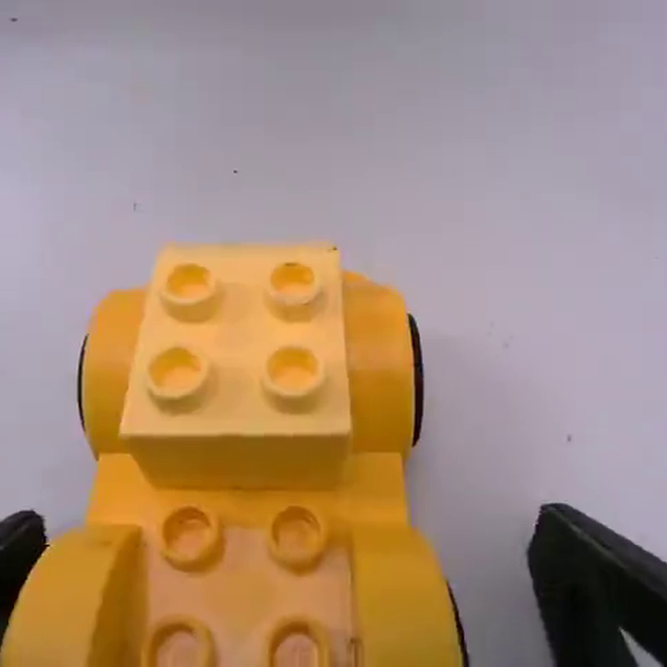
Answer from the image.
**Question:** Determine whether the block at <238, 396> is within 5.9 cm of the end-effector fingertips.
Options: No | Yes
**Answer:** Yes

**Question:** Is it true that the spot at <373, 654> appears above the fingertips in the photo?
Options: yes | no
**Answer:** no

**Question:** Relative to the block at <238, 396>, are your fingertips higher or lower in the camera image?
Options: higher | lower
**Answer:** lower

